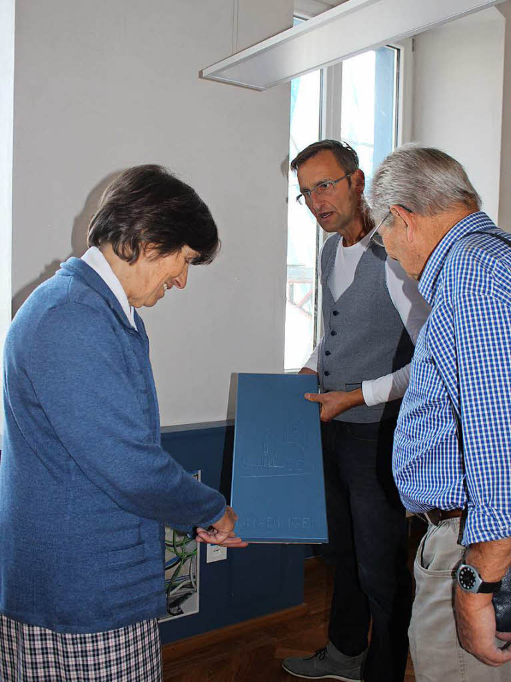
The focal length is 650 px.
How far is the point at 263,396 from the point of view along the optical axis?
80.4 inches

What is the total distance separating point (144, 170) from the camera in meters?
1.29

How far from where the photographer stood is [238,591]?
8.64ft

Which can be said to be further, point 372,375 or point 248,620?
point 248,620

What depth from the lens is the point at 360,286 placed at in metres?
2.08

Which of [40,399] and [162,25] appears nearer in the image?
[40,399]

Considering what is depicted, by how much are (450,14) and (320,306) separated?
2.06 metres

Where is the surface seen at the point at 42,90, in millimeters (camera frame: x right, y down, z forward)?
(-701, -824, 2125)

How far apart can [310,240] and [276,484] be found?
6.38 feet

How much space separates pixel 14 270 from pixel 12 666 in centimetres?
126

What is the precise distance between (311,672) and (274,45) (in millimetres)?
2090

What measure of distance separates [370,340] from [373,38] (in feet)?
2.89

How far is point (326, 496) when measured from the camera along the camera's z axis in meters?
2.25

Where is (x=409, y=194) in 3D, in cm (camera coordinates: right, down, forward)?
(31, -30, 132)

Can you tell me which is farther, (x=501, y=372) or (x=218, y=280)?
(x=218, y=280)

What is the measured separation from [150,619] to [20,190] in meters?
1.46

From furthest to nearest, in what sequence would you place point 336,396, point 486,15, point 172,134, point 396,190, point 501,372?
point 486,15
point 172,134
point 336,396
point 396,190
point 501,372

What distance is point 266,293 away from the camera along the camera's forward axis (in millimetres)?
2766

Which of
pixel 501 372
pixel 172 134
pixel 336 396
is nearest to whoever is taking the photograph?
pixel 501 372

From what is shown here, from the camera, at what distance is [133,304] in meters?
1.34

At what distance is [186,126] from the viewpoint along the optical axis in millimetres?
2475

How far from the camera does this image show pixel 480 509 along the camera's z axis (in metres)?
1.10

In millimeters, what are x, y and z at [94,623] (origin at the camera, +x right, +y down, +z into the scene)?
(-291, 510, 1165)
